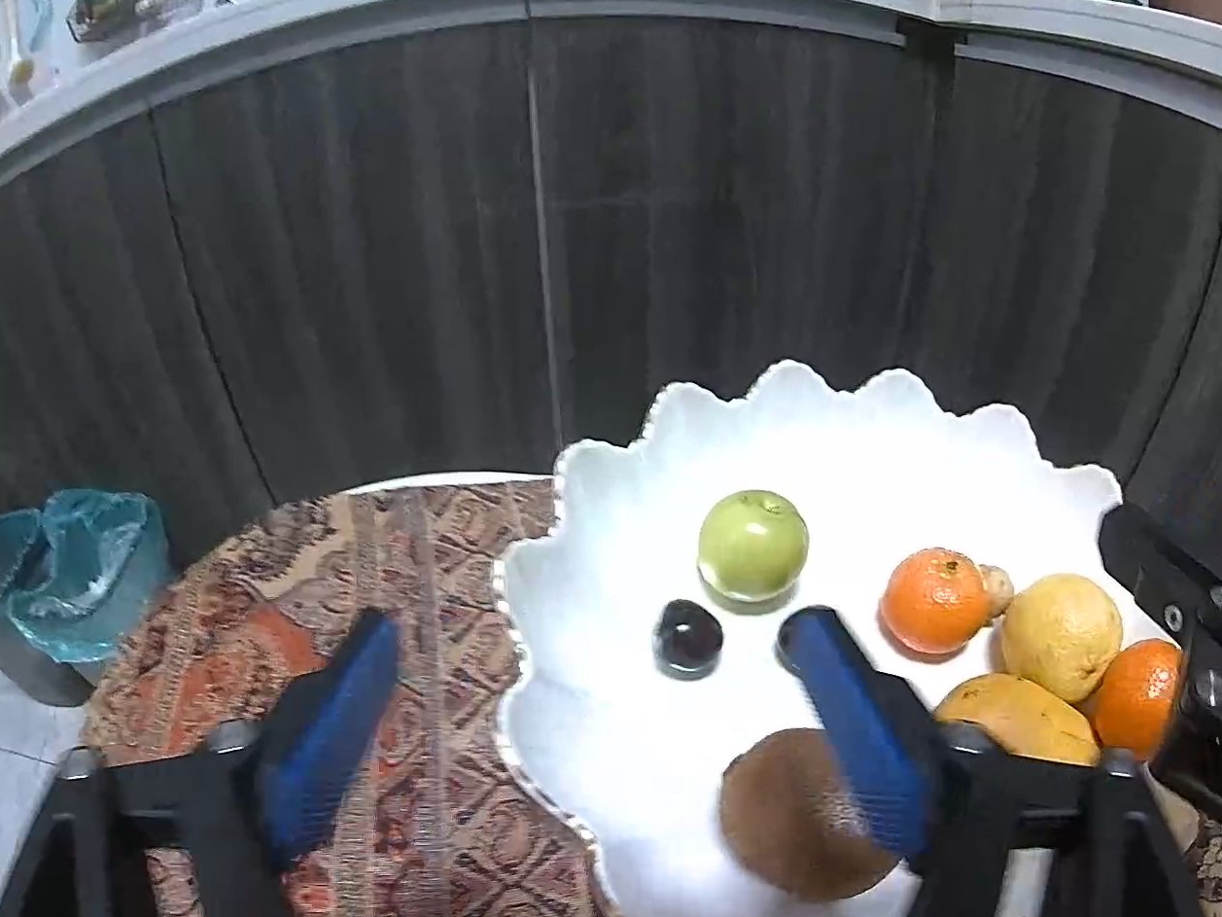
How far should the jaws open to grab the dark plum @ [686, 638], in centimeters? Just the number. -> 2.7
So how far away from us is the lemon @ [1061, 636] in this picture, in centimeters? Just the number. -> 16.7
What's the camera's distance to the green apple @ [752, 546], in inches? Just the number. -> 9.0
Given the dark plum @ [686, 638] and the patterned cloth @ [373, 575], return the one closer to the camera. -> dark plum
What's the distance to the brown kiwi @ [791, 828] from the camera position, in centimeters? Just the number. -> 13.5
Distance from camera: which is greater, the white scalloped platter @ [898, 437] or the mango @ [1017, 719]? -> white scalloped platter
